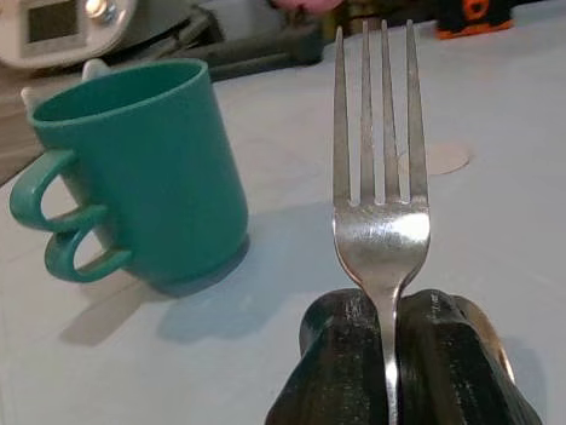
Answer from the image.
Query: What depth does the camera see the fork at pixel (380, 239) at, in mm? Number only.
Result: 111
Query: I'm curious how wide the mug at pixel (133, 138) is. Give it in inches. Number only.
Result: 3.7
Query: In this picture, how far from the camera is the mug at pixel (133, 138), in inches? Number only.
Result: 7.7
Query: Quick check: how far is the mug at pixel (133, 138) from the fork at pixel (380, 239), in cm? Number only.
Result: 13.2
